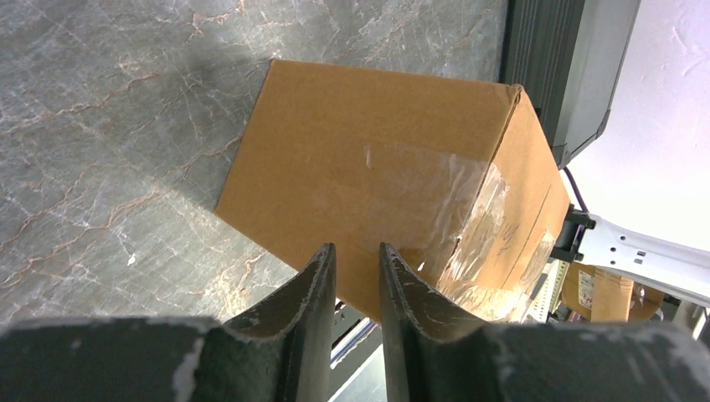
distance camera to the point at (244,316): 3.0in.
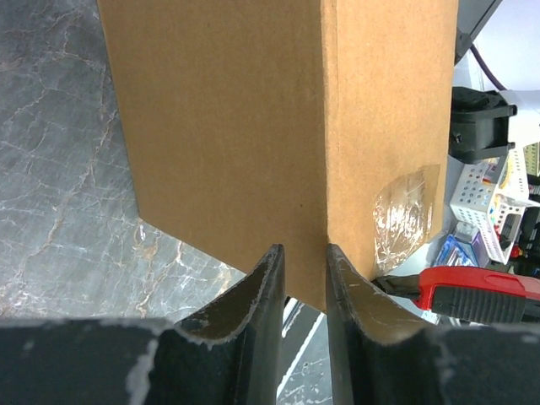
distance camera to the point at (394,118): 6.4in.
